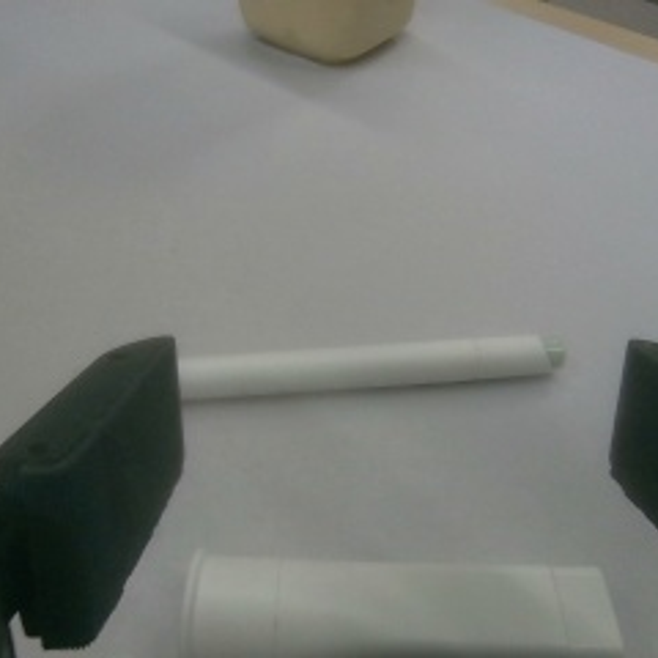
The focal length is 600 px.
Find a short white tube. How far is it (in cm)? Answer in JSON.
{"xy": [401, 610], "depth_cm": 11.9}
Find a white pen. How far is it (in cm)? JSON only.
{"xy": [368, 366], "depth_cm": 18.5}
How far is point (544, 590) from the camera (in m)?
0.125
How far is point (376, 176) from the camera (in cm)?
26.0
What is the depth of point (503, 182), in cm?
26.3
